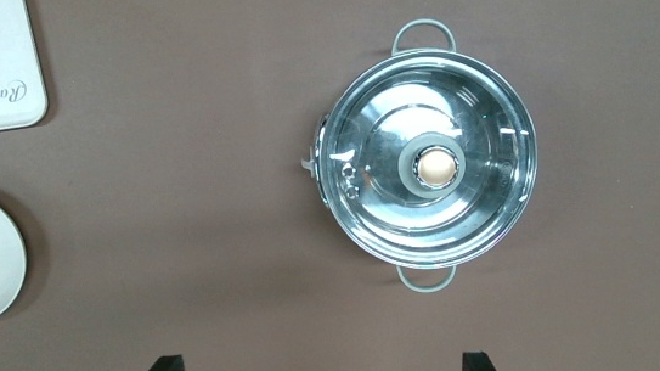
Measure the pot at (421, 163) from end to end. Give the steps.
Real span: about 26.7 cm
Edges: (354, 241), (501, 78)
Span in the image = sqrt((501 - 354)^2 + (241 - 78)^2) = 219 px
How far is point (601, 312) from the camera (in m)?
0.684
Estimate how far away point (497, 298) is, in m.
0.680
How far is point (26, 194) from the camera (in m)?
0.652
